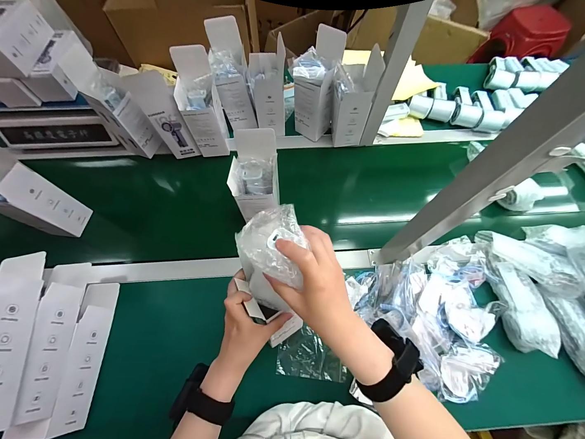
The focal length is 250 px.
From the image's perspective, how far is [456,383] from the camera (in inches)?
18.12

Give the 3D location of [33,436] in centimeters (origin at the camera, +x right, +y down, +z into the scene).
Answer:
(-38.5, 32.3, 37.4)

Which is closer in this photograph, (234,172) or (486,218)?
(234,172)

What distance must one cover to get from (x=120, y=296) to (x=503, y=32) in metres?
2.30

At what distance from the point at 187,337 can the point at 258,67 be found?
0.64 m

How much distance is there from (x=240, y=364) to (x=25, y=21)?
80.7cm

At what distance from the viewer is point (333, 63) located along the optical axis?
0.55 metres

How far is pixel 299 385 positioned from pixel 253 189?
14.82 inches

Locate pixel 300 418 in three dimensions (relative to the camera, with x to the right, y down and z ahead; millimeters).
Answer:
(13, 313, 396)

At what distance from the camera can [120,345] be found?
0.51 m

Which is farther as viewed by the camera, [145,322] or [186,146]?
[186,146]

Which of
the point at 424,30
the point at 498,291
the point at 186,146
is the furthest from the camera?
the point at 424,30

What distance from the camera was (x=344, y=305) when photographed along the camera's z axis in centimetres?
27.1

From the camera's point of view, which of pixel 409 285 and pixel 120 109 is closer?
pixel 409 285

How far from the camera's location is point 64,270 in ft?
1.61

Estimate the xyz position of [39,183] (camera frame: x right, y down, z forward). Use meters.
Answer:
(-0.487, -0.070, 0.485)

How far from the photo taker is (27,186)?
1.525ft

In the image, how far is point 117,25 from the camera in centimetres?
69.3

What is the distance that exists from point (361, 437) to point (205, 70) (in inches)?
28.34

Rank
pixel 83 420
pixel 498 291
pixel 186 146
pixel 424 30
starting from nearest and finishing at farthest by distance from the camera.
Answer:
pixel 83 420, pixel 498 291, pixel 186 146, pixel 424 30

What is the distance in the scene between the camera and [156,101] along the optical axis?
523mm

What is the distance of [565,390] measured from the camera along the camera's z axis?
19.41 inches

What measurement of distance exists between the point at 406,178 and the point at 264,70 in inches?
19.11
